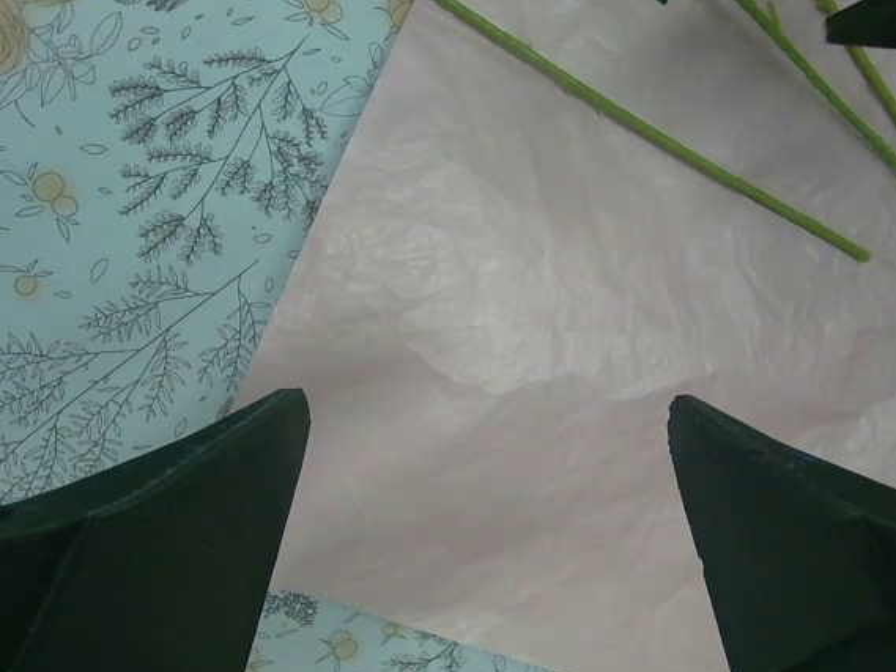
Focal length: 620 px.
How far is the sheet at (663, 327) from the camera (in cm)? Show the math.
True size ≈ 33.9 cm
Edge pixels: (559, 669), (754, 30)
Apparent size = √((754 - 559)² + (669 - 30)²) = 668 px
Depth = focal length · true size / apparent size = 620 · 33.9 / 668 = 31.5 cm
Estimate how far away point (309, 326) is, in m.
0.275
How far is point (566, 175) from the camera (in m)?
0.294
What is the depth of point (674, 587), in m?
0.324
